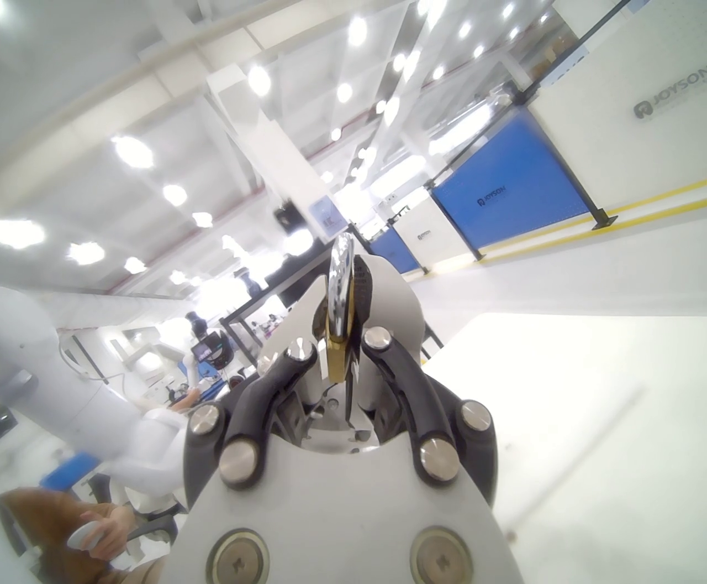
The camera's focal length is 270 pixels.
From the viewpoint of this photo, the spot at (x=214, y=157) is 3.8 meters away.
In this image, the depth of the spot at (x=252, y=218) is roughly 5.6 meters.
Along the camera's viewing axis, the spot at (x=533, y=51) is 4.7 meters out.
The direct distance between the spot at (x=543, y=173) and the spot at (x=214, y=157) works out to 4.0 meters.
